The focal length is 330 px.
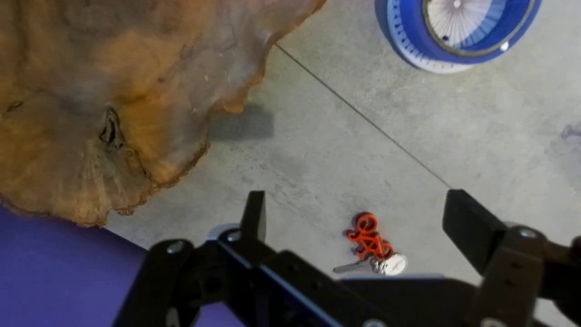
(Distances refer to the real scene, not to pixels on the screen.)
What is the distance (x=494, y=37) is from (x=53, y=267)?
0.410 m

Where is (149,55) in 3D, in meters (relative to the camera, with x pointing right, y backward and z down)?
(-0.104, -0.242, -0.080)

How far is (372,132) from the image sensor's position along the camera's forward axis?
0.295m

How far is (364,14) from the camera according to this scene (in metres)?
0.261

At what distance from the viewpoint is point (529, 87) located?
293 millimetres

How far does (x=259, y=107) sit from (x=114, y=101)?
4.24 inches

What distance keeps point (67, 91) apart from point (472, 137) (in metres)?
0.334

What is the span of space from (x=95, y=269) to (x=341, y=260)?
0.231 meters

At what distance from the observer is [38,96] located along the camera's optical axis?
0.777ft

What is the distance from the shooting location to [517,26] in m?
0.260

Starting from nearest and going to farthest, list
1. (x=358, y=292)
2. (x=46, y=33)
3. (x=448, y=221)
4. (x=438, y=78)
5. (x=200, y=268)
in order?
(x=358, y=292) → (x=200, y=268) → (x=448, y=221) → (x=46, y=33) → (x=438, y=78)

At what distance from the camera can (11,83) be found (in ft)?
0.749

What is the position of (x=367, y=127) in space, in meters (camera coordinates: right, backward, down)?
(0.067, -0.293, -0.033)

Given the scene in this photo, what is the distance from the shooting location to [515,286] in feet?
0.273

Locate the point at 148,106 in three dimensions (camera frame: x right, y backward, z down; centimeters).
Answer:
(-10.4, -24.0, -4.3)

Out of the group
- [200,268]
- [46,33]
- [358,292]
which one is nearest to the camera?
[358,292]

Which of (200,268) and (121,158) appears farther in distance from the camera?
(121,158)

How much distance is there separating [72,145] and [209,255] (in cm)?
19.9

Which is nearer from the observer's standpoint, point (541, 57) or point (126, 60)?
point (126, 60)

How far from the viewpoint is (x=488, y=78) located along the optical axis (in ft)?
0.941

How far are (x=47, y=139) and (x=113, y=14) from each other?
4.06 inches

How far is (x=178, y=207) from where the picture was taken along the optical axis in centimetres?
30.5

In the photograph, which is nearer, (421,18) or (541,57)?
(421,18)
